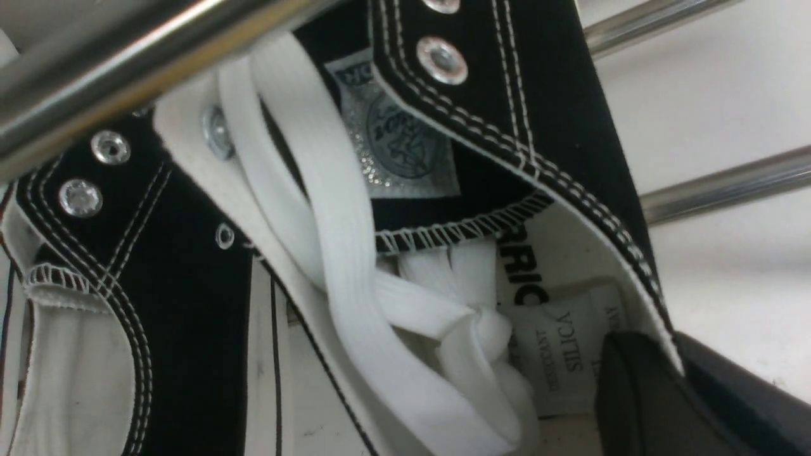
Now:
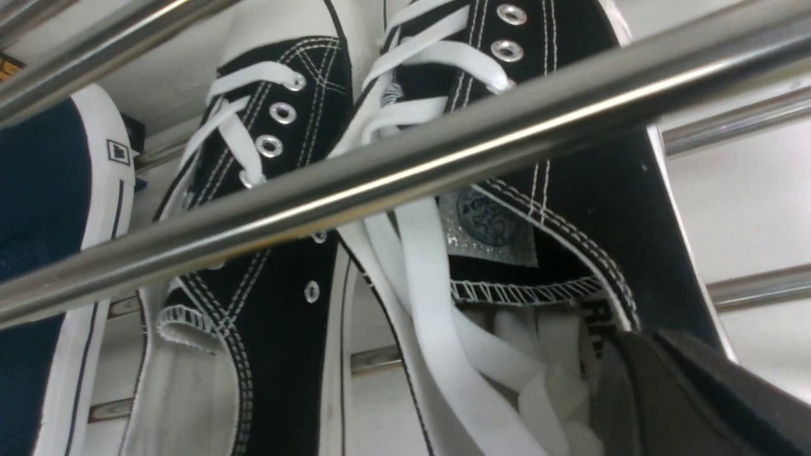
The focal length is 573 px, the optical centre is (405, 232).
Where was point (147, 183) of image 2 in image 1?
hidden
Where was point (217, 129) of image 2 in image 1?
hidden
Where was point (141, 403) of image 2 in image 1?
[37, 377]
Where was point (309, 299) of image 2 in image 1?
[222, 245]
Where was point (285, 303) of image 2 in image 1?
[191, 251]
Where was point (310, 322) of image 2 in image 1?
[224, 271]
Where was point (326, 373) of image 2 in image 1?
[252, 328]
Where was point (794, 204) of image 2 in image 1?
[772, 92]
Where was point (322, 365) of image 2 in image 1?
[245, 318]
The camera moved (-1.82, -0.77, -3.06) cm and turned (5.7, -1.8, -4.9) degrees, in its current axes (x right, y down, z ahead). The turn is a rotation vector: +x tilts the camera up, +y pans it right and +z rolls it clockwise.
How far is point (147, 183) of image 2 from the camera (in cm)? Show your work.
Same point in image 1: hidden, so can't triangulate
Depth by eye ≈ 46.9 cm
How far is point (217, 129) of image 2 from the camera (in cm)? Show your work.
Same point in image 1: hidden, so can't triangulate
Depth by eye ≈ 23.0 cm
